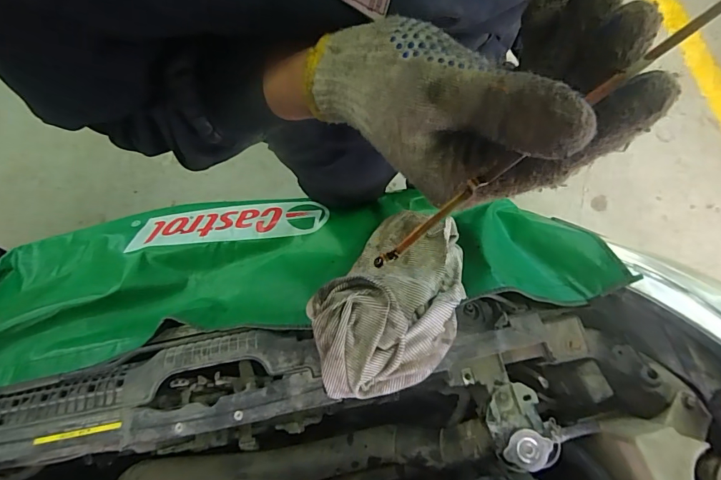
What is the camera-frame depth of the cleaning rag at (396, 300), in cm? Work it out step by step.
Edge pixels: (389, 217), (389, 394)
Physical size across the line of sight ~ 24.7 cm
Size in pixels = 394 - 217 = 177 px
Focal length ~ 420 px
Depth = focal length * physical size / size in pixels = 420 * 24.7 / 177 = 58.6 cm
